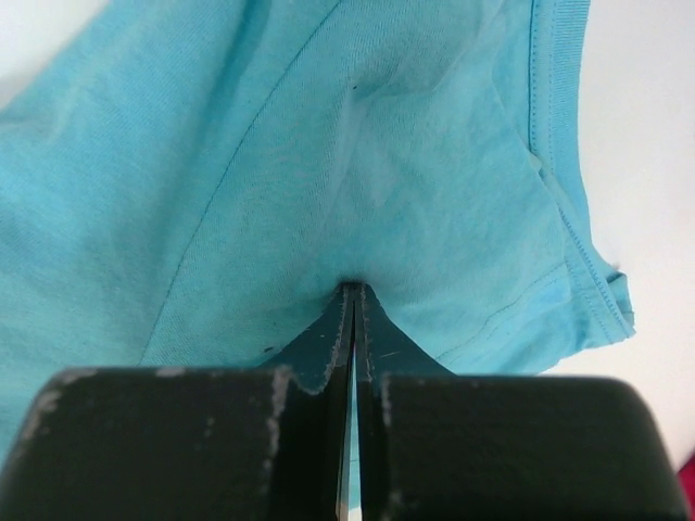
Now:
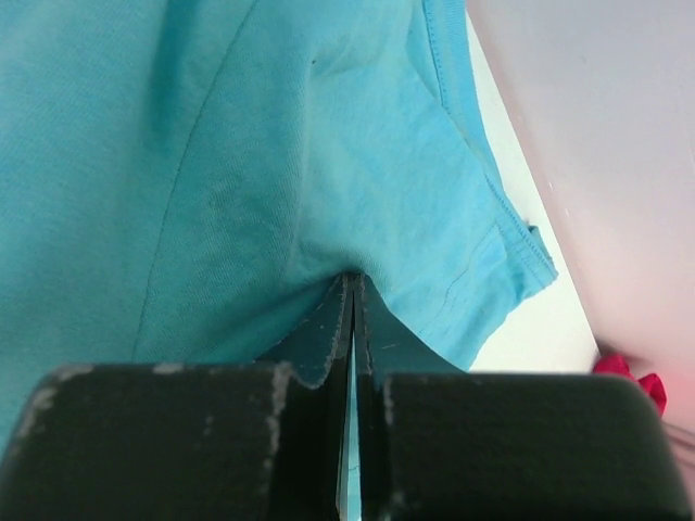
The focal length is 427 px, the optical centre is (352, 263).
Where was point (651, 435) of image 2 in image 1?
on the gripper
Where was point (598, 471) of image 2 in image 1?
on the gripper
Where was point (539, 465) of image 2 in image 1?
on the gripper
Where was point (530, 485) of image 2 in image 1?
on the gripper
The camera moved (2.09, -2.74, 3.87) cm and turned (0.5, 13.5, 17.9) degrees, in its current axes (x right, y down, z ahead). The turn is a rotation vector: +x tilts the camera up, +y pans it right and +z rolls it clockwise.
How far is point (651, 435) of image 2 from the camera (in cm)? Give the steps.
Match in image 1: it moves with the camera, so can't triangulate
Estimated depth ≈ 3.2 cm
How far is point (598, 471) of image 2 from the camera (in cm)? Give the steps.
Match in image 1: it moves with the camera, so can't triangulate
Estimated depth ≈ 3.0 cm
